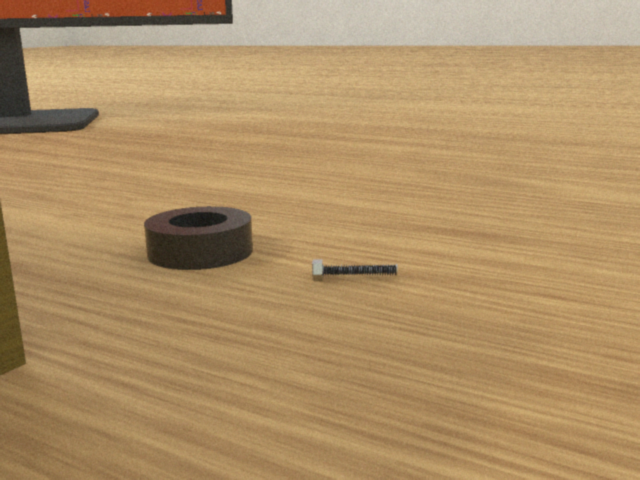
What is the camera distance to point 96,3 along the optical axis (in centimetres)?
88.3

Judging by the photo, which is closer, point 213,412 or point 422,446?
point 422,446

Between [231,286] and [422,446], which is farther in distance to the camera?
[231,286]

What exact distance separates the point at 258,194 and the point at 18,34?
0.56 metres

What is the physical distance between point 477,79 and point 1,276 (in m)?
1.34

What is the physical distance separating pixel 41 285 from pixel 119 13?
0.64 metres

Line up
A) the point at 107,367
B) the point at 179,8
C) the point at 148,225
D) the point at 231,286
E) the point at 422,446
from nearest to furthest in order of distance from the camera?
the point at 422,446 < the point at 107,367 < the point at 231,286 < the point at 148,225 < the point at 179,8

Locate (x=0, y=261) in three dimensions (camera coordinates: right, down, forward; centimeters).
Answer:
(-11.3, 0.8, 25.0)

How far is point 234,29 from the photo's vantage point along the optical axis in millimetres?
4002

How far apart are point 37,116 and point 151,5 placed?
0.21 metres

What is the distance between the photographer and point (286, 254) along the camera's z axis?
38.4cm

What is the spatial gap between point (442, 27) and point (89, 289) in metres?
3.29

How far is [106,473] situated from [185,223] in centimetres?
21.3

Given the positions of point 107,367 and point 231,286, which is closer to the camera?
point 107,367

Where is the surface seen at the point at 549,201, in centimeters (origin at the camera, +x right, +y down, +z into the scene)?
(15.8, -2.6, 48.4)

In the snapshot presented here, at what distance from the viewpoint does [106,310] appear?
1.028 ft

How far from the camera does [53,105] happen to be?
113.3cm

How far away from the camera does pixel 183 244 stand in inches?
14.11

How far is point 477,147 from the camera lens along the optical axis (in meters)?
0.69

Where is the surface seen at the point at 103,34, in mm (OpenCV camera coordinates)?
(-1396, -1325, 4540)

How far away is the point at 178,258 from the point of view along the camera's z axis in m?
0.36

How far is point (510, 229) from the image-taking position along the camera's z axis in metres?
0.42

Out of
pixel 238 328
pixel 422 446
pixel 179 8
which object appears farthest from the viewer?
pixel 179 8
